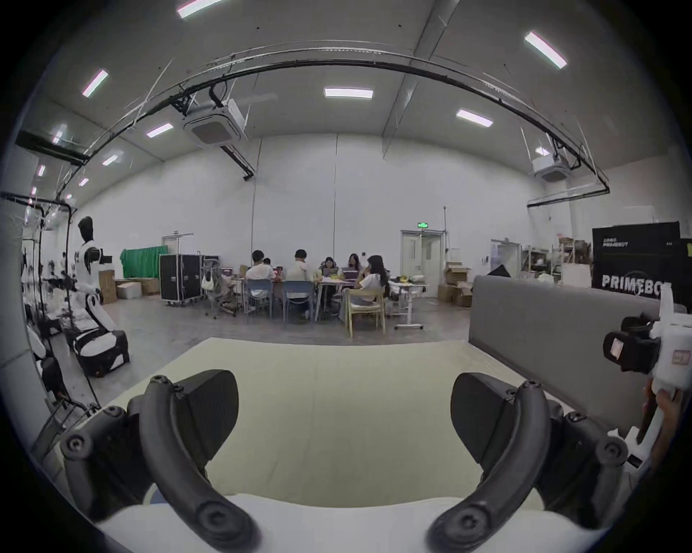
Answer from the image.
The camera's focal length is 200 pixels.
closest to lens, the surface at <233, 365> or the surface at <403, 261>	surface at <233, 365>
the surface at <271, 252> camera distance (centimetres)	607
the surface at <375, 303> depth estimate (centimetres)	319
the surface at <312, 124> z distance from camera (centimetres)	533
lens-to-surface at <245, 211> distance (centimetres)	593
the surface at <332, 230> camera distance (centimetres)	611
direct distance the surface at <271, 252>–the surface at <375, 303> (centimetres)	418
